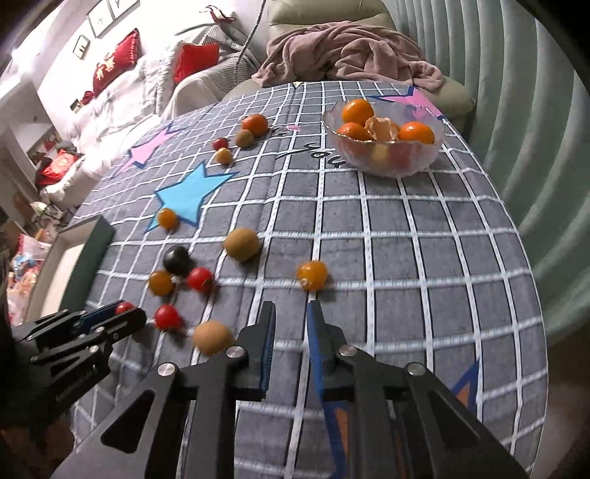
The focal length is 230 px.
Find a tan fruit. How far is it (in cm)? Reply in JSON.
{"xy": [242, 243], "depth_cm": 16.4}
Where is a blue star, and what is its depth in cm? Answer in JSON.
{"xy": [183, 196], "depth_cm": 25.3}
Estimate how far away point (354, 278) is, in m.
0.152
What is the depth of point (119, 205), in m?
0.299
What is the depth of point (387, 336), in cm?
12.5
